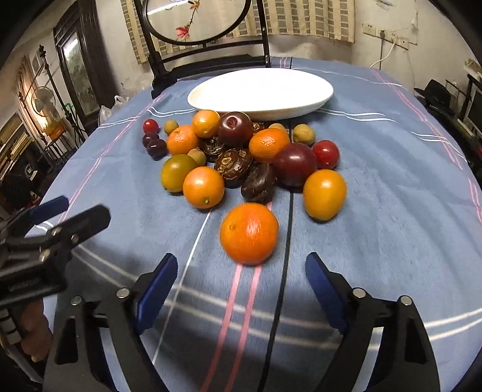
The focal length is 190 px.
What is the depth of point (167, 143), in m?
0.21
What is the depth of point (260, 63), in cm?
39.9
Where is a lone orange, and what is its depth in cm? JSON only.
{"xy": [249, 233], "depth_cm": 11.4}
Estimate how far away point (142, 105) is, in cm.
40.8
